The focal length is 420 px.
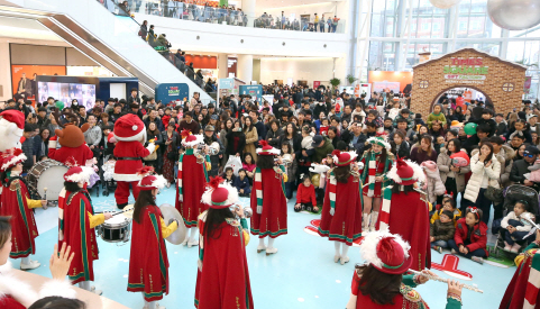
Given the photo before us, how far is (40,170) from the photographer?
19.5 feet

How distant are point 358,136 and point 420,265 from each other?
3.51m

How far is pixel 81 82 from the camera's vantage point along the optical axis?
485 inches

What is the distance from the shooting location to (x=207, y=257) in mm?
3536

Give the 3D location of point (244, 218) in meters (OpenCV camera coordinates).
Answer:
(-0.24, 0.59, 3.84)

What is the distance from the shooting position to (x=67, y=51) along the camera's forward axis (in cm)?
2021

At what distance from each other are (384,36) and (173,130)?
2514 cm

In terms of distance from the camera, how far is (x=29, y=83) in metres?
14.0

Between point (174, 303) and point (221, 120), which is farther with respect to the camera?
point (221, 120)

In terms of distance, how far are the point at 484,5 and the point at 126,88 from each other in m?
23.8

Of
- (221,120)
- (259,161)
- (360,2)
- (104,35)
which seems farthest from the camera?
(360,2)

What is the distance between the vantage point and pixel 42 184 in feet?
19.6

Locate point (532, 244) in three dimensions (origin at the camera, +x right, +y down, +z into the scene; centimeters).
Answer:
(212, 73, 357)

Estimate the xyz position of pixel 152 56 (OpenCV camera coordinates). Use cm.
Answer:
(-451, -372, 1580)

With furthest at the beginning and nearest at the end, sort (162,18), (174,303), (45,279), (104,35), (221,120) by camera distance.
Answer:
1. (162,18)
2. (104,35)
3. (221,120)
4. (174,303)
5. (45,279)

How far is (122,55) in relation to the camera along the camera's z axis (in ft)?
48.4

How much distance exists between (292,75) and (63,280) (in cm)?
3099

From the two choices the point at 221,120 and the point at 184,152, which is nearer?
the point at 184,152

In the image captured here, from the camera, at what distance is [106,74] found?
20.6 m

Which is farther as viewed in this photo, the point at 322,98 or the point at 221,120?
the point at 322,98

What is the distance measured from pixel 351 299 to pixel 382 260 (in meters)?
0.32

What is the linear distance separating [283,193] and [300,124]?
380 cm

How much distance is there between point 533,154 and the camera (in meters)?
6.62
